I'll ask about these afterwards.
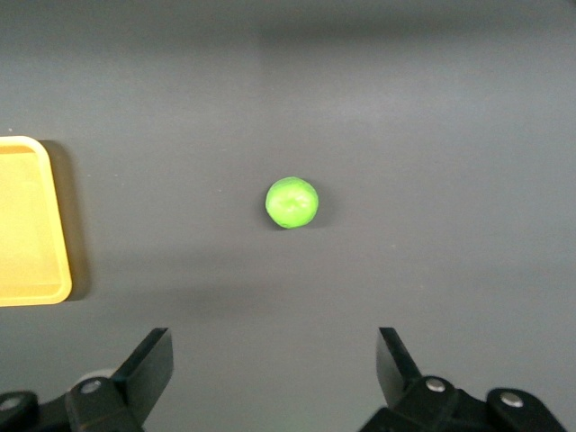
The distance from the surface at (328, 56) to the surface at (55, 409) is 0.52 meters.
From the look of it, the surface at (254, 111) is 0.53 meters from the camera.
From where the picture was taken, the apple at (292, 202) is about 0.48 meters away.
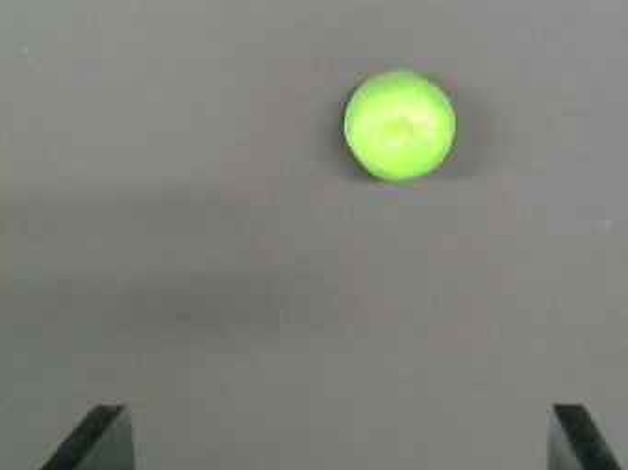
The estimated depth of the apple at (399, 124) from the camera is 0.46 meters.
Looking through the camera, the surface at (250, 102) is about 0.53 meters away.
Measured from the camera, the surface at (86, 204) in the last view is 0.57 meters away.
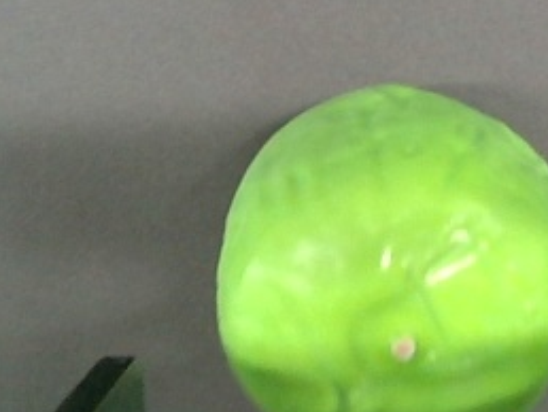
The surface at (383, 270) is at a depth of 0.13 meters.
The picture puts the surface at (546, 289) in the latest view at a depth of 0.14 meters.
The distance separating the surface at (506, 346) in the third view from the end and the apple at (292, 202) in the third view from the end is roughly 0.46 meters.
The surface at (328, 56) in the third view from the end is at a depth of 0.51 meters.
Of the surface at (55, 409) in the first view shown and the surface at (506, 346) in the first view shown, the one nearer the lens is the surface at (55, 409) in the first view shown.
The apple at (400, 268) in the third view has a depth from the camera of 0.13 meters.
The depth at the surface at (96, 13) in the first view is 0.50 meters.
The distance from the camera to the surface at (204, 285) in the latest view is 0.22 meters.
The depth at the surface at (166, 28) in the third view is 0.20 meters.
